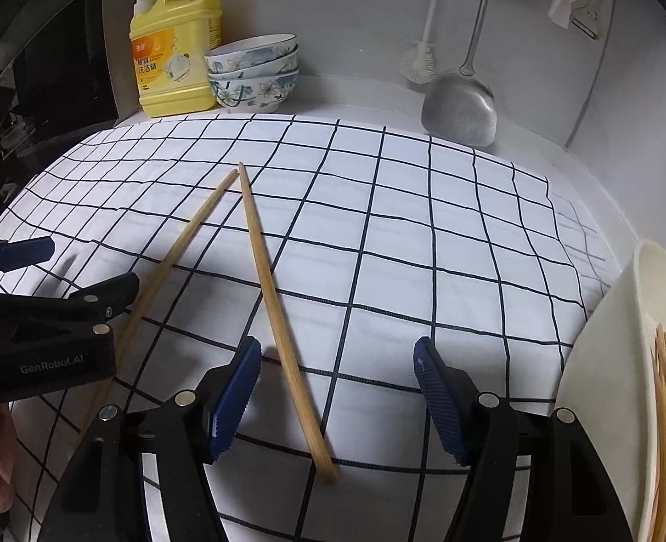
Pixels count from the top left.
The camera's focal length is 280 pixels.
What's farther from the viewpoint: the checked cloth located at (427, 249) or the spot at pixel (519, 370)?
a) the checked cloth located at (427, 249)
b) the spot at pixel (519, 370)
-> a
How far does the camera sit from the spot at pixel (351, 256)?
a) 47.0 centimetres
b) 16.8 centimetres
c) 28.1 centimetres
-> b
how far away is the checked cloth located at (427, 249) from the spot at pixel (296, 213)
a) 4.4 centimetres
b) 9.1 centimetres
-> b
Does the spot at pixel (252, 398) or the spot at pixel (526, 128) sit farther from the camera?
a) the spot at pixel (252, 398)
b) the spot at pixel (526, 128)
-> b
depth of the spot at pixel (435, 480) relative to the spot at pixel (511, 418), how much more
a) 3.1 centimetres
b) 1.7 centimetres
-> a
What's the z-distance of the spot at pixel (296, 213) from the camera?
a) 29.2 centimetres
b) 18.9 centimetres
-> b
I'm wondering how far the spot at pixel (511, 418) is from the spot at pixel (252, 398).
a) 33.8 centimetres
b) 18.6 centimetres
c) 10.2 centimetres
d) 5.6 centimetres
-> c
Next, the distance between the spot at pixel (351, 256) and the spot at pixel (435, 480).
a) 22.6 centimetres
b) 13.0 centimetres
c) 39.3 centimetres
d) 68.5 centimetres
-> b
